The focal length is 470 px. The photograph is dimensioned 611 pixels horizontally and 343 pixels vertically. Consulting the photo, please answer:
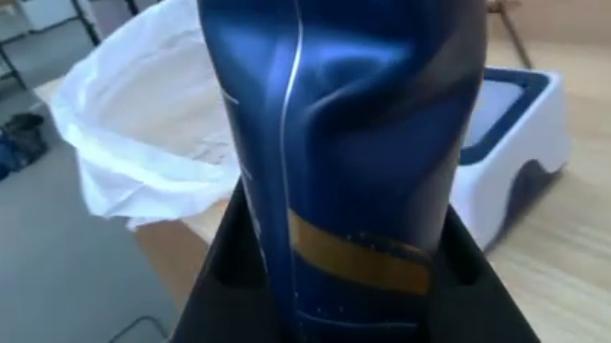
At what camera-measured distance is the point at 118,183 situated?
410 mm

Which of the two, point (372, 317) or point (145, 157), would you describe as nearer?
point (372, 317)

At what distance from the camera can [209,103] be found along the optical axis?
22.98 inches

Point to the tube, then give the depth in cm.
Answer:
(342, 91), 5.1 cm

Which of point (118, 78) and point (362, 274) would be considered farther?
point (118, 78)

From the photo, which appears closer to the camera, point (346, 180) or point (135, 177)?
point (346, 180)

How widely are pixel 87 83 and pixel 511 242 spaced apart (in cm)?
39.5

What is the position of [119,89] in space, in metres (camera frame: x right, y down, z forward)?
(-0.197, -0.087, 0.492)

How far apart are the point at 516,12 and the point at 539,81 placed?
0.33 m

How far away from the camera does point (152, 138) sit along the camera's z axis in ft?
1.77

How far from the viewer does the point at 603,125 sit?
345 millimetres

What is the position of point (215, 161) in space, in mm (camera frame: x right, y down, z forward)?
(-90, -10, 468)

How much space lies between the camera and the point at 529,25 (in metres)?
0.52

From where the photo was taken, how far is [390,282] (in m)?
0.07

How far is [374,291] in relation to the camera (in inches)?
2.58

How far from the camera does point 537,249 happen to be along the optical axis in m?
0.27

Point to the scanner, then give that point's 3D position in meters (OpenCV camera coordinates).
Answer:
(516, 149), at (0.118, -0.012, 0.265)

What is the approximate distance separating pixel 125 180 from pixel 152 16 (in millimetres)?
182

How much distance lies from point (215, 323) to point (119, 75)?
0.46m
